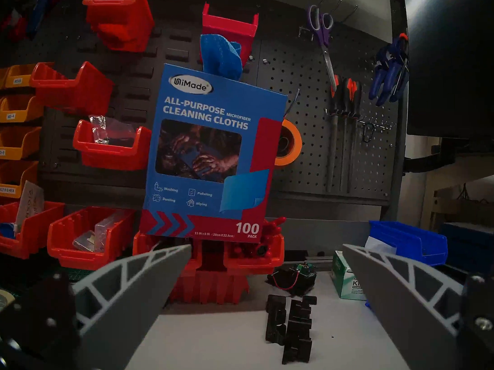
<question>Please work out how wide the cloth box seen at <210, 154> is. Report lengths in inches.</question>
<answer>roughly 6.9 inches</answer>
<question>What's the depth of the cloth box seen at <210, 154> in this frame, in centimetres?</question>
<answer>roughly 30.6 centimetres</answer>
